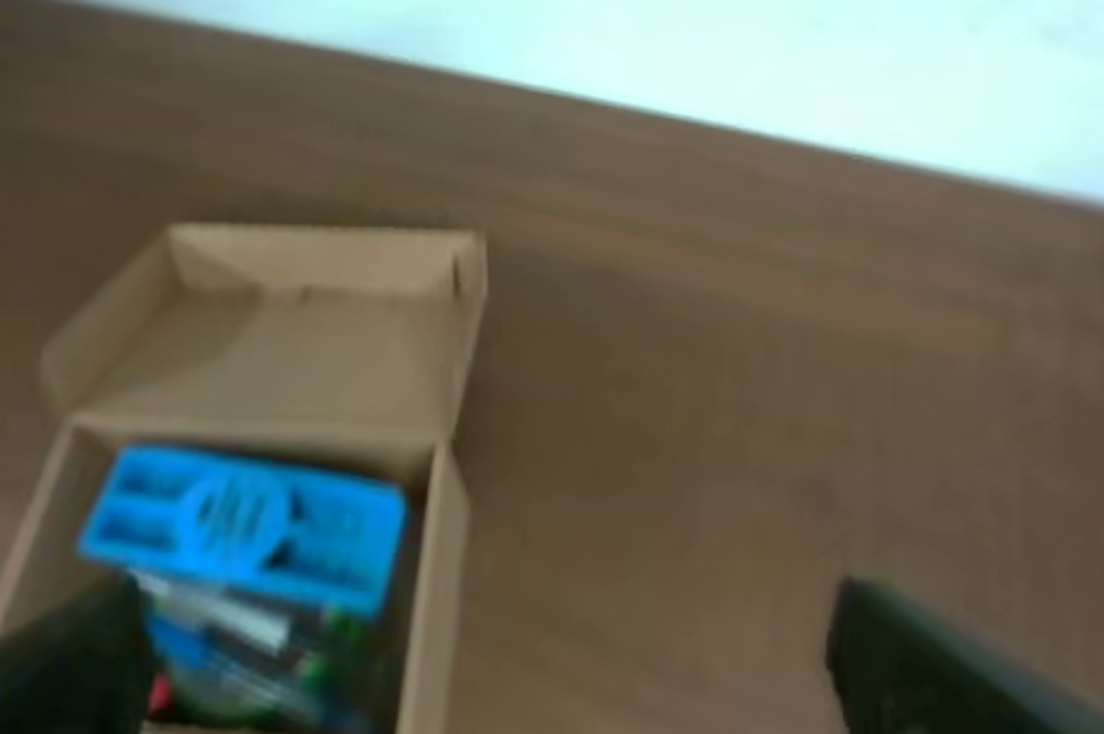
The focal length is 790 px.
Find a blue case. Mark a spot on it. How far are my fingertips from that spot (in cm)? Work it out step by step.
Where the fingertips would meet: pixel (496, 615), depth ≈ 9.5 cm
Blue case: pixel (281, 532), depth ≈ 34.5 cm
Forward = object depth − fingertip depth = 34.5 − 9.5 = 25.0 cm
Right of the fingertips ≈ -9.5 cm
Down from the fingertips ≈ 5.5 cm
Distance = √(forward² + right² + down²) = √(25.0² + (-9.5)² + 5.5²) = 27.3 cm
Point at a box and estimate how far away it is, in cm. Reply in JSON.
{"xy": [271, 341], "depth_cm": 43.8}
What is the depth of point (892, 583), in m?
0.41
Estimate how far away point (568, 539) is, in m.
0.44
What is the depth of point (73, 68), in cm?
67.5
